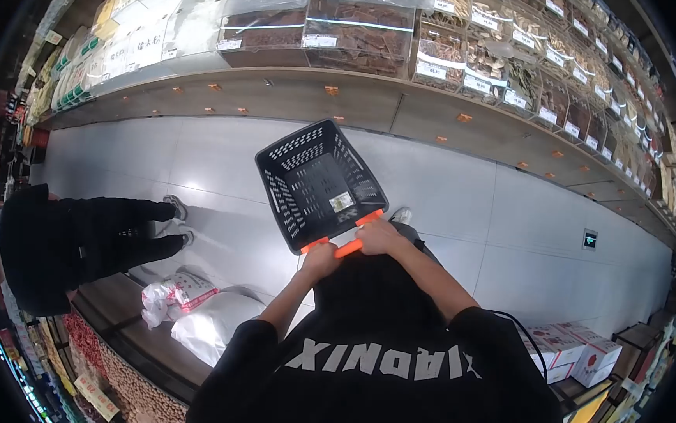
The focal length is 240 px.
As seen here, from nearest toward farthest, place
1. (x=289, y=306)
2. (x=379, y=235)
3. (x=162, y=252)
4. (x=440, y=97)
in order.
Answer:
1. (x=289, y=306)
2. (x=379, y=235)
3. (x=440, y=97)
4. (x=162, y=252)

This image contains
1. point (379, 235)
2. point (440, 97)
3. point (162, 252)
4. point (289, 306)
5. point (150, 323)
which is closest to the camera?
point (289, 306)

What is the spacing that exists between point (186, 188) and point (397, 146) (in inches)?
64.18

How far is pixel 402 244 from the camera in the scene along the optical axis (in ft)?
1.75

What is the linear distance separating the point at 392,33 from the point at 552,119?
714mm

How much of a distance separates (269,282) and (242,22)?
1588 millimetres

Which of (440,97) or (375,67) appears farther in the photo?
(440,97)

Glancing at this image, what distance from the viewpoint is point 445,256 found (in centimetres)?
145.8

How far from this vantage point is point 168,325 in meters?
1.18

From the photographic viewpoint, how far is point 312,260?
1.835 feet

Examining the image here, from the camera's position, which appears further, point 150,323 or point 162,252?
point 162,252

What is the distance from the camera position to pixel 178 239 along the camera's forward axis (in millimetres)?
1482

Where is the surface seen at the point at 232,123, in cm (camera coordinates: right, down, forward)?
(-79.5, -65.8, 161.0)

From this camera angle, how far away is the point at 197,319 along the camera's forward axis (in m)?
1.09

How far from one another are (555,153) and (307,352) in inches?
54.12

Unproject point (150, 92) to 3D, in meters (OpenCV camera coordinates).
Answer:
(-1.159, -0.730, 1.009)

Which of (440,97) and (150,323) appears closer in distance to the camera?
(440,97)

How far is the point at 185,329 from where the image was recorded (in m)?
1.04

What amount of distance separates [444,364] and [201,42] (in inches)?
50.33

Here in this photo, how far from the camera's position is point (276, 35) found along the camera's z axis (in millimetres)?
623

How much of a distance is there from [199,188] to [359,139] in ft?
4.29

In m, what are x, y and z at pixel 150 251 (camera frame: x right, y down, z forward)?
(-1.601, 0.348, 1.581)

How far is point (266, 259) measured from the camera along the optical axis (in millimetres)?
1628
